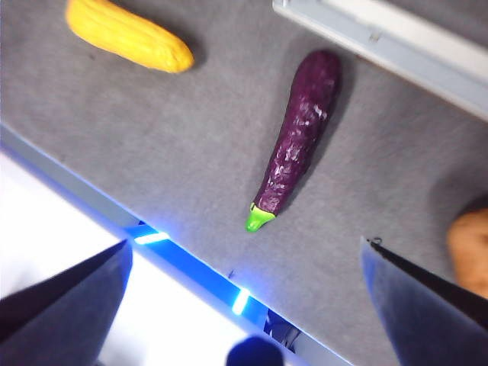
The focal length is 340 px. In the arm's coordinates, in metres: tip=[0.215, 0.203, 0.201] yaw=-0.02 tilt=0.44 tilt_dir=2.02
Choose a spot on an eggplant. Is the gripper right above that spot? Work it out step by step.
Eggplant: pixel (297, 141)
Spot straight below the gripper: (290, 213)
Gap right in the image ≈ 0.009 m
Gap up in the image ≈ 0.062 m
Image right, in the arm's axes = (cos(yaw), sin(yaw)) = (cos(-0.02), sin(-0.02)) = (1.000, -0.020)
Image up, in the arm's axes = (-sin(yaw), cos(yaw)) = (0.020, 1.000)
Move = gap right · image right + gap up · image up = 0.009 · (1.000, -0.020) + 0.062 · (0.020, 1.000) = (0.010, 0.062) m
New position = tip + move = (0.215, 0.203) + (0.010, 0.062) = (0.225, 0.265) m
Length of the move = √(0.010² + 0.062²) = 0.063 m
Lined up (within 0.02 m)? 0.063 ≥ 0.02, so no
